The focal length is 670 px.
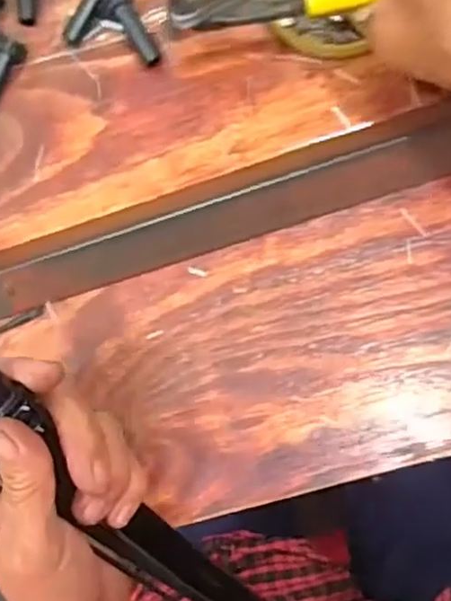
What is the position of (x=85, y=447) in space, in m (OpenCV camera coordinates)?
(-0.058, 0.060, 0.266)

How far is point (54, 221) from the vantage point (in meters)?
0.368

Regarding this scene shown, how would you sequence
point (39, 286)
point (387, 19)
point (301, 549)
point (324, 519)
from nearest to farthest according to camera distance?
point (387, 19)
point (39, 286)
point (301, 549)
point (324, 519)

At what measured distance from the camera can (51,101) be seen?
1.246 ft

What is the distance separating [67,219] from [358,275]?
15.4 cm

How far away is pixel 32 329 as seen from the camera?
35.9 cm

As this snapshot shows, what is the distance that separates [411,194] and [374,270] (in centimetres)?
4.1

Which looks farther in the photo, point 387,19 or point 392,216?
point 392,216

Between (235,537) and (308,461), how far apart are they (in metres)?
0.210

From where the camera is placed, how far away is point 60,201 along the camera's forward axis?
37.1 centimetres

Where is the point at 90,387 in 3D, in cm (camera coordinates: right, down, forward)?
(-7.3, 4.7, 35.5)

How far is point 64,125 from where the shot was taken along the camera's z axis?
0.379 metres

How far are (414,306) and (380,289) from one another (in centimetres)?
1.9

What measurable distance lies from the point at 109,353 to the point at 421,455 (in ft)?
0.566

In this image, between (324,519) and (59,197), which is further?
(324,519)

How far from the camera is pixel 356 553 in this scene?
562 millimetres

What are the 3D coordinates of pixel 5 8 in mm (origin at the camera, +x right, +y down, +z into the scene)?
(-118, -149, 387)

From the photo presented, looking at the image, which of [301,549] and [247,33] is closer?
[247,33]

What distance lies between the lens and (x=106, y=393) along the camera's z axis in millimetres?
355

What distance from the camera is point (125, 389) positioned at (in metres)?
0.355

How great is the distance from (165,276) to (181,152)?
6.4 centimetres

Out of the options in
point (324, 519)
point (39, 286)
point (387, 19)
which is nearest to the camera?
point (387, 19)

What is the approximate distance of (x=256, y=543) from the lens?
0.529 m
